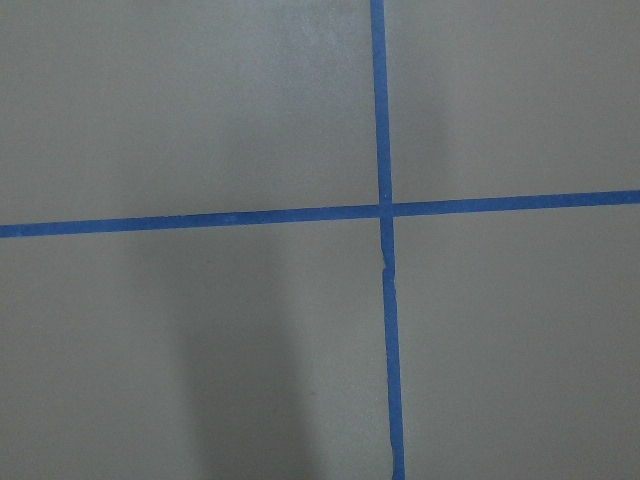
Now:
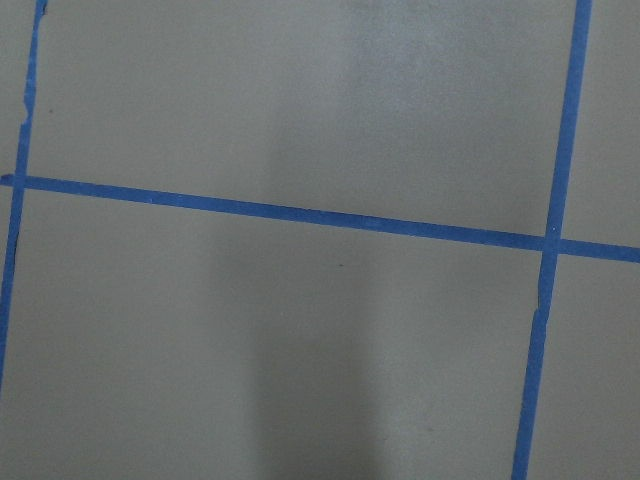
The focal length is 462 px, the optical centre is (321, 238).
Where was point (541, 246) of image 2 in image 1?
[378, 213]
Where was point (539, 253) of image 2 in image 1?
[377, 219]
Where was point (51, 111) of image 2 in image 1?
out of view
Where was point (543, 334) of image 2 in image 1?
[393, 289]
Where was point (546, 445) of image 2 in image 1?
[413, 385]
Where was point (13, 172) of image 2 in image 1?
out of view
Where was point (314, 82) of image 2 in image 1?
[152, 98]
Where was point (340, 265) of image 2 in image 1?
[207, 261]
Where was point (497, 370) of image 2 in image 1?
[360, 328]
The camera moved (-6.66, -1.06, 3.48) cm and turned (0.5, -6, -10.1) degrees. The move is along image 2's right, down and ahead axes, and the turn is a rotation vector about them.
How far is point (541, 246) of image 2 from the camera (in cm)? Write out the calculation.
In image 1: (378, 213)
Lens distortion: small
With the camera's turn undone = (378, 213) rotated by (-0.5, 6, 10.1) degrees = (431, 231)
Shift in x = 431 - 541 = -110 px
Pixels from centre = 431 - 321 = 110 px
Depth = (focal length · move right - pixels from centre · move ahead) / shift = (462 · (-6.66) - 110 · 3.48) / (-110) = (-3076.92 - 382.8) / (-110) = -3459.72 / (-110) = 31.5 cm
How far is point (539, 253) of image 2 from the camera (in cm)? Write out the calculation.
In image 1: (377, 219)
Lens distortion: small
With the camera's turn undone = (377, 219) rotated by (-0.5, 6, 10.1) degrees = (429, 237)
Shift in x = 429 - 539 = -110 px
Pixels from centre = 429 - 321 = 108 px
Depth = (focal length · move right - pixels from centre · move ahead) / shift = (462 · (-6.66) - 108 · 3.48) / (-110) = (-3076.92 - 375.84) / (-110) = -3452.76 / (-110) = 31.4 cm
